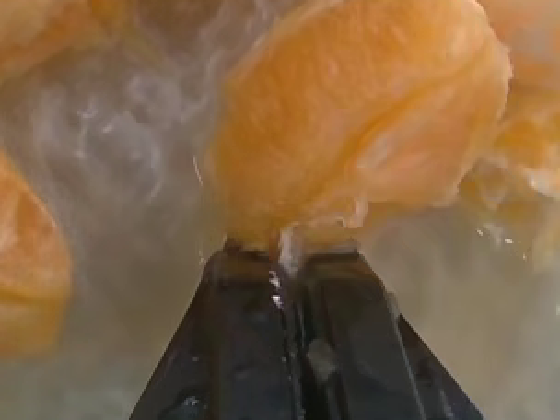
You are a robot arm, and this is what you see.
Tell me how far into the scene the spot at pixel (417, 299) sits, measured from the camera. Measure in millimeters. approx. 110mm
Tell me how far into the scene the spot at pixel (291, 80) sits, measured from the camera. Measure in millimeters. approx. 80mm
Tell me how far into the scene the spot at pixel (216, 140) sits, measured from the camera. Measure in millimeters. approx. 88mm
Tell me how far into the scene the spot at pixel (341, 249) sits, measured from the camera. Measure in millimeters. approx. 90mm
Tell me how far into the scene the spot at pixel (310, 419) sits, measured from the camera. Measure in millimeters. approx. 70mm
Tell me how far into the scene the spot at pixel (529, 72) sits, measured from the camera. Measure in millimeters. approx. 92mm
